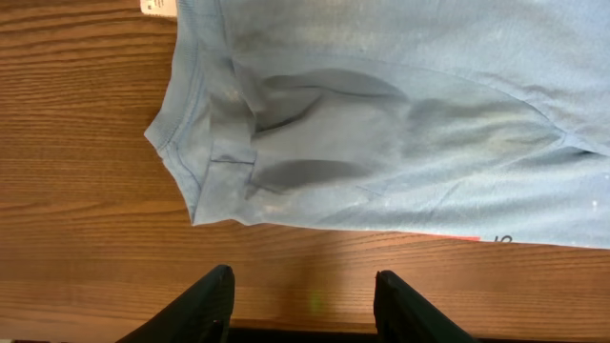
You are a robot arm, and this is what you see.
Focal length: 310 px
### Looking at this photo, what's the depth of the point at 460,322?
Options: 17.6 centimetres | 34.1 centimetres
34.1 centimetres

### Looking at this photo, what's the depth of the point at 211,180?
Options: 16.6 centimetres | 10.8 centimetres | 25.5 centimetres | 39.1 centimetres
25.5 centimetres

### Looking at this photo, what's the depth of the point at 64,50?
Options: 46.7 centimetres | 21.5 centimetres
21.5 centimetres

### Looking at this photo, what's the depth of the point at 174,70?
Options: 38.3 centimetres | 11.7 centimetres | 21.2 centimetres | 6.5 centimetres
21.2 centimetres

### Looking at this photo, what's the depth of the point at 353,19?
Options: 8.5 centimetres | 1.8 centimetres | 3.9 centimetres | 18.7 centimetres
18.7 centimetres

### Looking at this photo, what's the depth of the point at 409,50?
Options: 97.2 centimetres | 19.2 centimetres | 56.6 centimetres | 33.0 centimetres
19.2 centimetres

